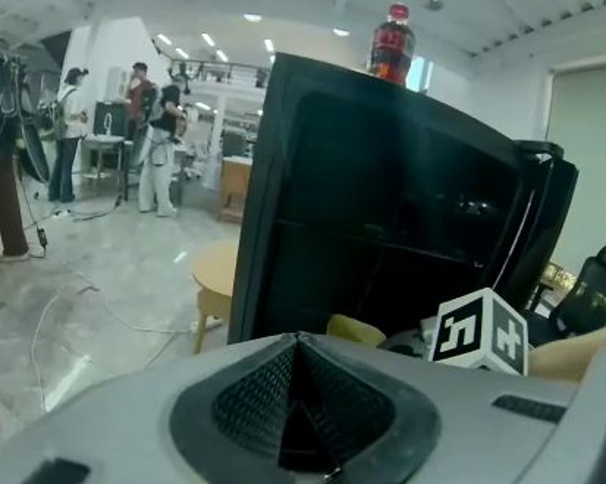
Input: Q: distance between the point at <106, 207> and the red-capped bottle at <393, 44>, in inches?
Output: The distance is about 120.5 in.
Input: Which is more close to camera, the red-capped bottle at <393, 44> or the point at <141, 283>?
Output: The red-capped bottle at <393, 44> is nearer.
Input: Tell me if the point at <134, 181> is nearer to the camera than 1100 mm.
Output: nope
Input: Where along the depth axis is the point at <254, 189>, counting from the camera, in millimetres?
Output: It's roughly 228 mm from the lens.
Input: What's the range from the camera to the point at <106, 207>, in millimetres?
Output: Around 2050 mm.
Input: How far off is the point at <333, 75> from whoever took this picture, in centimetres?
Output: It's roughly 18.7 cm from the lens.
